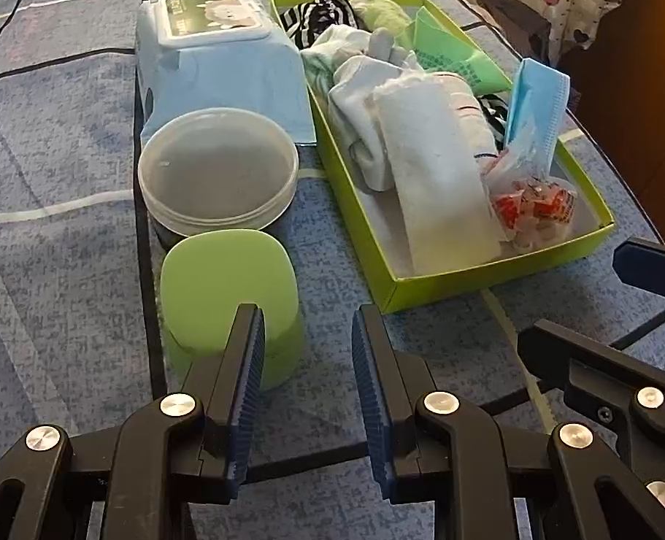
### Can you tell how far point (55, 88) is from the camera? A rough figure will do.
28 centimeters

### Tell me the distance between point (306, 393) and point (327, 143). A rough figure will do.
13 centimeters

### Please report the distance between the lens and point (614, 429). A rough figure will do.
9 centimeters

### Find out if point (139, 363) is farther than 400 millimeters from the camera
Nope

